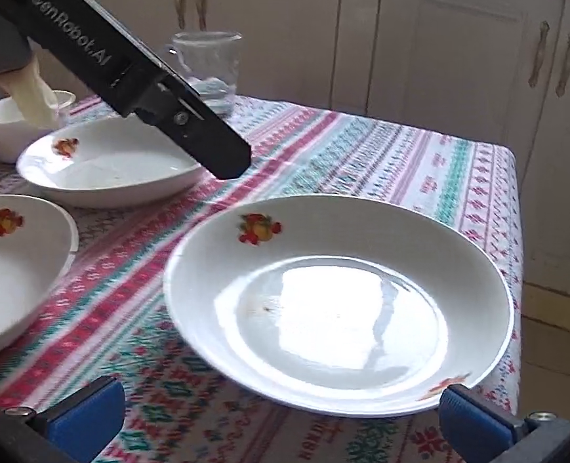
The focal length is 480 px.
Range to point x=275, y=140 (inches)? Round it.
20 in.
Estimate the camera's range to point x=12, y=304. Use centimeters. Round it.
25 cm.
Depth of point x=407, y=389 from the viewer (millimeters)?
212 mm.
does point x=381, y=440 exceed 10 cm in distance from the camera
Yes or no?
Yes.
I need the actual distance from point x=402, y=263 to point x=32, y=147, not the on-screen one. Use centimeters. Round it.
33 cm.
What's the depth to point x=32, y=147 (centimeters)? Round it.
40 cm.
